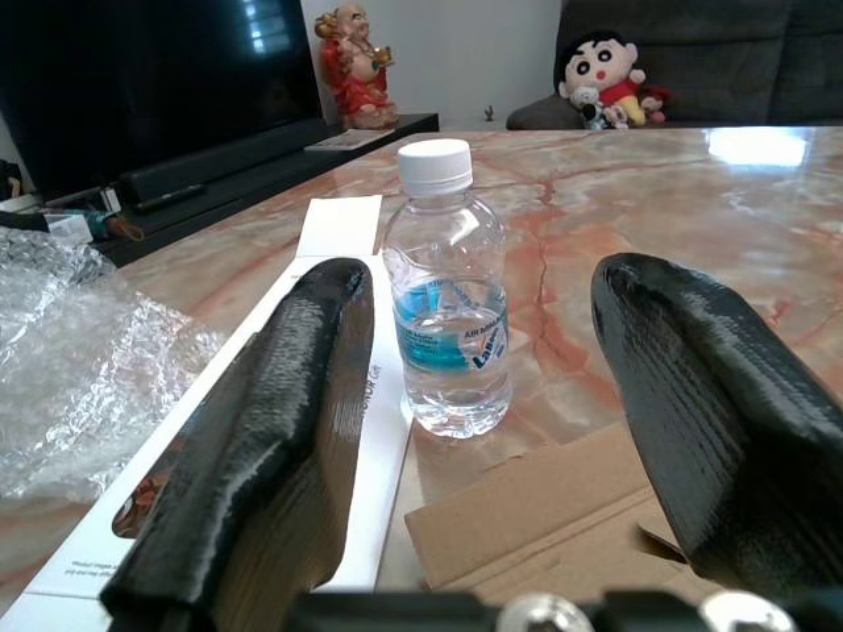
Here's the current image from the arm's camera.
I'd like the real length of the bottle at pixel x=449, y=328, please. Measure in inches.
5.4 in
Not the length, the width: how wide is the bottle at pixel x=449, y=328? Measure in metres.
0.049 m
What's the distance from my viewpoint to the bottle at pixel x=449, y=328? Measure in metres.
0.229 m
